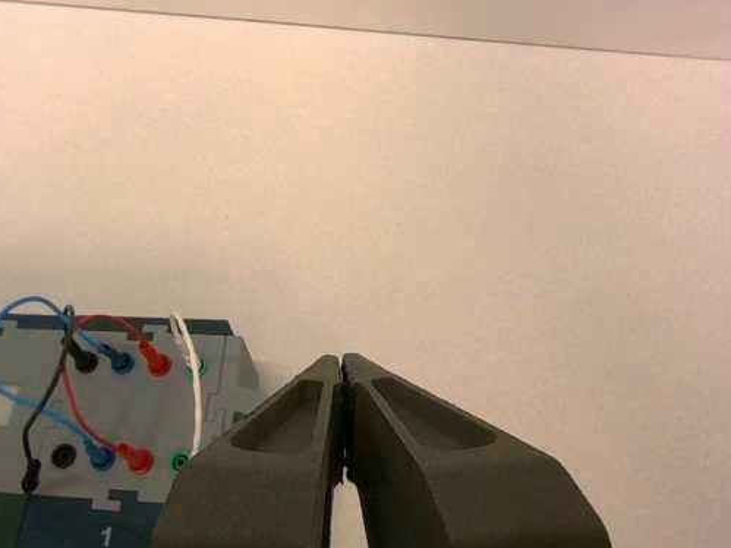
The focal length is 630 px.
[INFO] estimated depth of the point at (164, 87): 595 millimeters
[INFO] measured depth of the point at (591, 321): 479 millimeters
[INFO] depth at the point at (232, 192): 534 millimeters
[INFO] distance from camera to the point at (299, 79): 599 millimeters
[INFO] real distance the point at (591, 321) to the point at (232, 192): 307 millimeters
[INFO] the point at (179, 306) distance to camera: 480 millimeters
